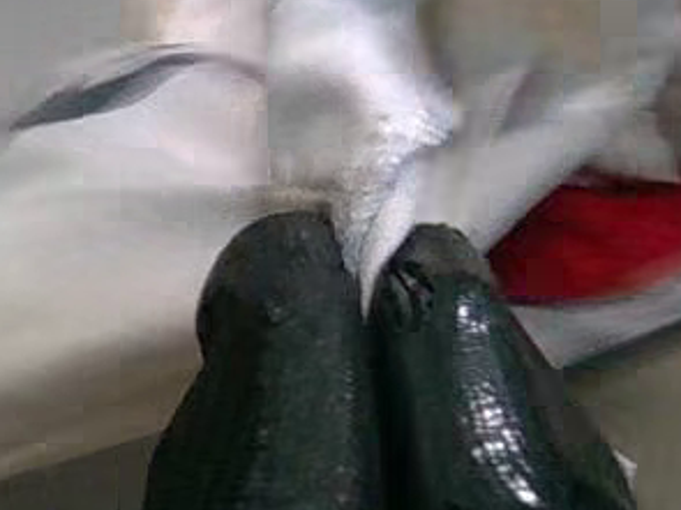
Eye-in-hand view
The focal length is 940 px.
is the point at (x=361, y=211) further away than 0.05 meters from cam
(yes/no)

Yes.

is the point at (x=672, y=261) further away than 0.1 meters from cam
(yes/no)

Yes.

is the point at (x=490, y=361) further away than 0.15 meters from cam
(yes/no)

No.

